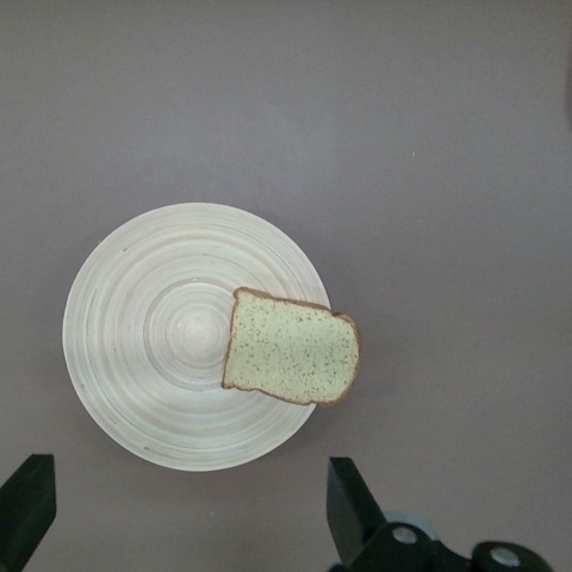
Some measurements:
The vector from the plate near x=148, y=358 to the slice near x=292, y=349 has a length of 0.17 metres.
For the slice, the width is 0.14 metres.
